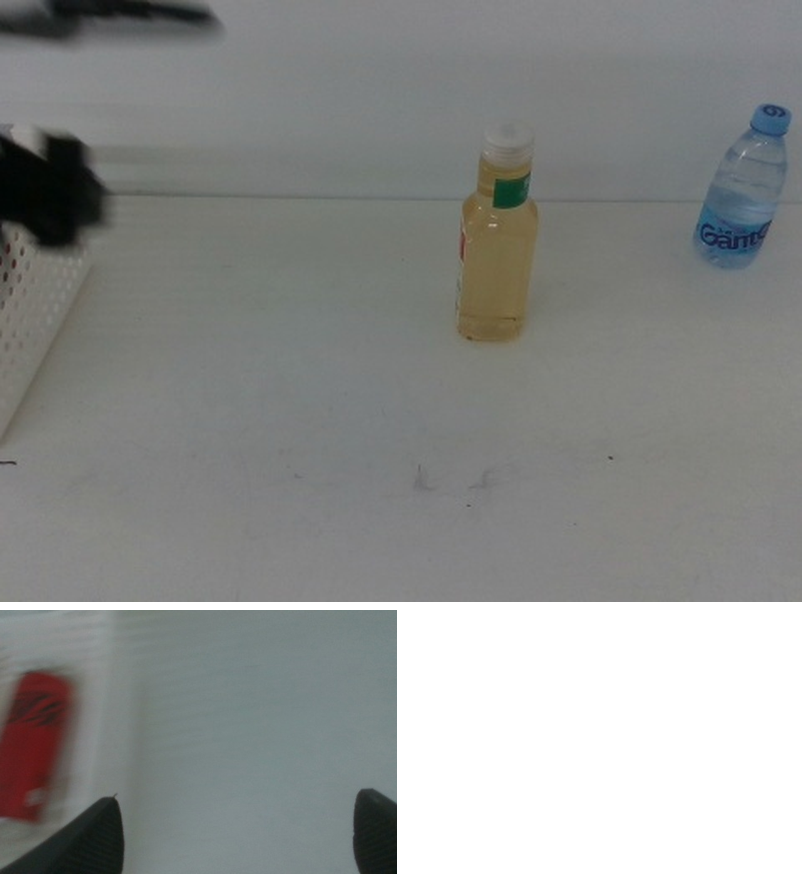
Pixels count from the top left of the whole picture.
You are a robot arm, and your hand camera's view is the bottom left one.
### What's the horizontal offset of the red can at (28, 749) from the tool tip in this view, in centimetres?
18.5 cm left, roughly.

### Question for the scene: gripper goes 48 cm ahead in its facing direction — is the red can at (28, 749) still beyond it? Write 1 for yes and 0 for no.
0

